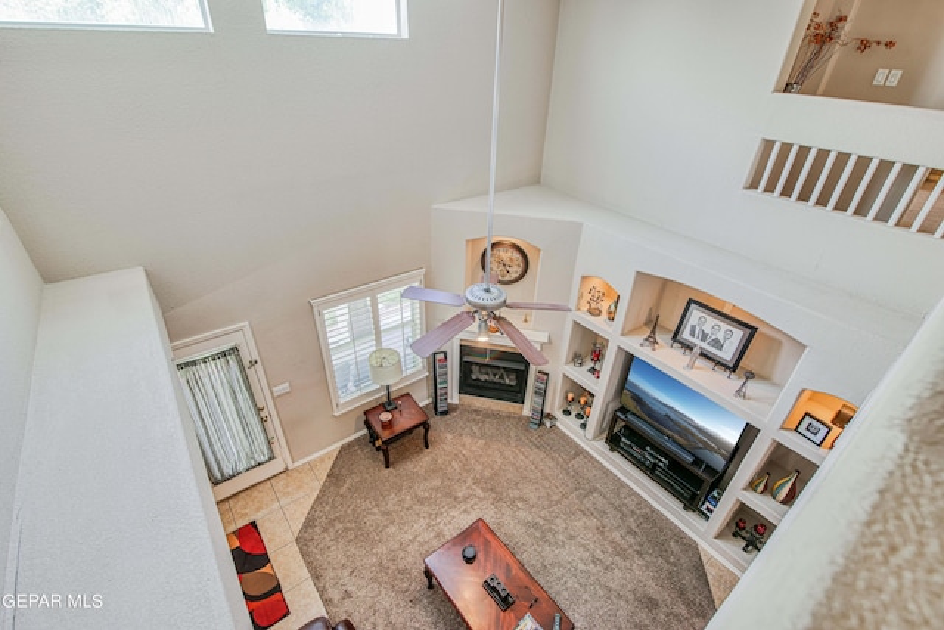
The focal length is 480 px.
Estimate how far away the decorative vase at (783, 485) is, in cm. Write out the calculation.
Edges: (799, 470), (775, 501)
Real size ≈ 35.5 cm
Size in pixels = √((799 - 775)² + (501 - 470)²) = 39 px
Depth = focal length × real size / size in pixels = 480 × 35.5 / 39 = 436.9 cm
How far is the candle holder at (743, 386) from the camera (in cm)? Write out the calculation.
Edges: (750, 370), (739, 397)
Real size ≈ 27.1 cm
Size in pixels = √((750 - 739)² + (397 - 370)²) = 29 px
Depth = focal length × real size / size in pixels = 480 × 27.1 / 29 = 448.6 cm
